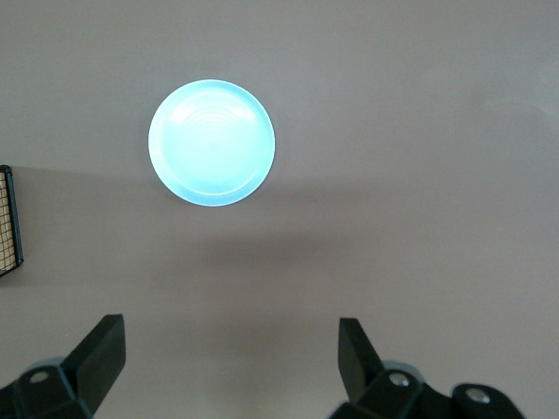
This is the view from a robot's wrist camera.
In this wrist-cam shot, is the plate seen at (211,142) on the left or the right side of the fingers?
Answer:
left
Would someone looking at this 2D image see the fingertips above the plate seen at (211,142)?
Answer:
no
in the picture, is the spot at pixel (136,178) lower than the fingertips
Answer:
no
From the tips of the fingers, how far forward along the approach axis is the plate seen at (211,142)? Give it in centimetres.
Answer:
40.4
